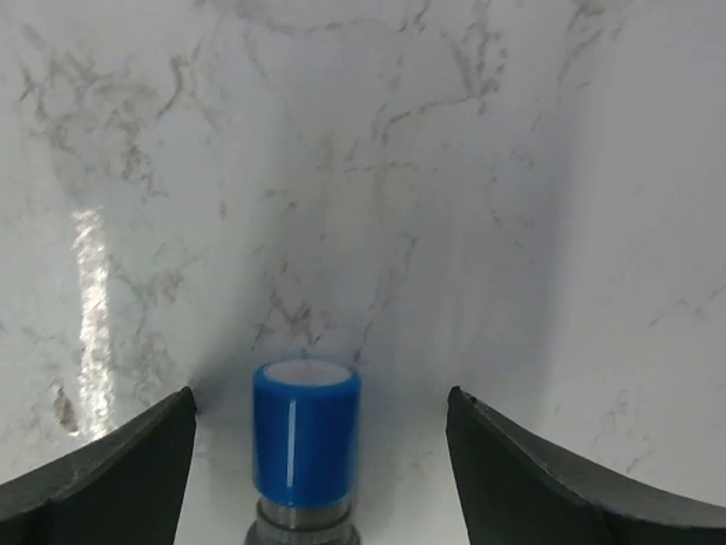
What's the z-distance of the blue-capped cylinder at <305, 399> from the camera, in cm? Leave out the unit. -> 12.4
Estimate the blue-capped cylinder at <305, 399>'s real width, not how big it looks in the image. I need it in cm. Leave out the unit. -> 2.5
